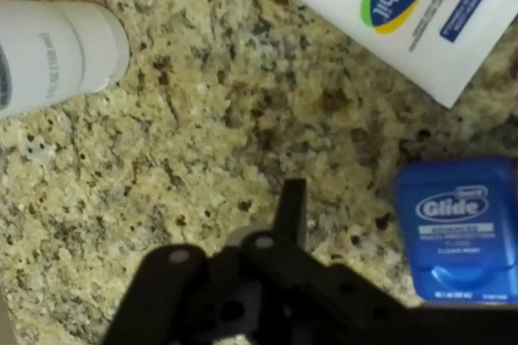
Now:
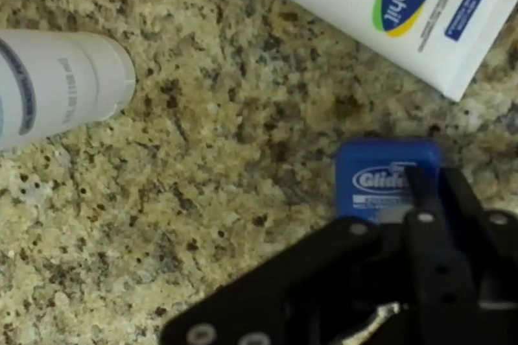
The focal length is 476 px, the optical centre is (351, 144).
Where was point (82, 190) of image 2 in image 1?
[82, 155]
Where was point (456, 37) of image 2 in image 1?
[452, 38]
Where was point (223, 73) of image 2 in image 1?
[212, 54]
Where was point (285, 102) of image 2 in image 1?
[273, 89]
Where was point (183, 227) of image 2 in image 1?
[173, 203]
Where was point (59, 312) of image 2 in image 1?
[63, 265]
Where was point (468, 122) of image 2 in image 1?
[460, 130]
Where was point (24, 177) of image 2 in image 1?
[30, 137]
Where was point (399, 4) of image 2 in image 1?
out of view
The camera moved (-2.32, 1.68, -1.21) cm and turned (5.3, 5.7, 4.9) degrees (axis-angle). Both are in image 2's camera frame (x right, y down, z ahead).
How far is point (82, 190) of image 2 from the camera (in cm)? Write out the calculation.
Match in image 1: (82, 155)
Lens distortion: small
Corrected for the turn = (82, 155) rotated by (-5.3, -5.7, -4.9) degrees = (17, 228)
Shift in x = 17 - 82 = -65 px
Pixels from centre = 17 - 351 = -334 px
Depth = (focal length × move right - pixels from centre × move ahead) / shift = (476 × (-2.32) - (-334) × (-1.21)) / (-65) = (-1104.32 - 404.14) / (-65) = -1508.46 / (-65) = 23.2 cm
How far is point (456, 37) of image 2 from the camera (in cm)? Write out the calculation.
Match in image 1: (452, 38)
Lens distortion: small
Corrected for the turn = (452, 38) rotated by (-5.3, -5.7, -4.9) degrees = (395, 79)
Shift in x = 395 - 456 = -61 px
Pixels from centre = 395 - 351 = 44 px
Depth = (focal length × move right - pixels from centre × move ahead) / shift = (476 × (-2.32) - 44 × (-1.21)) / (-61) = (-1104.32 - (-53.24)) / (-61) = -1051.08 / (-61) = 17.2 cm
